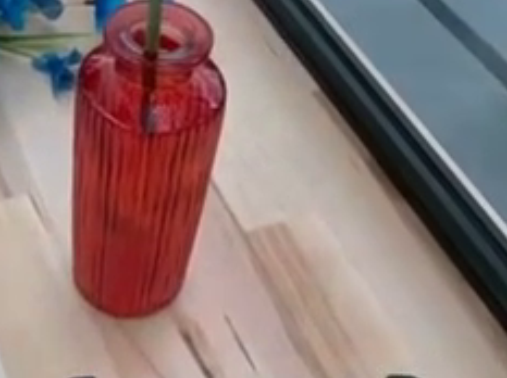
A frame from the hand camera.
Query: Suppose the red vase near 151,98 and a cup placed at the exact middle of the image trade positions. Which way does the cup travel, left or right?
Result: Left
Query: Suppose a half-photo thumbnail must include the red vase near 151,98. Which half, left or right, should it show?
Result: Left
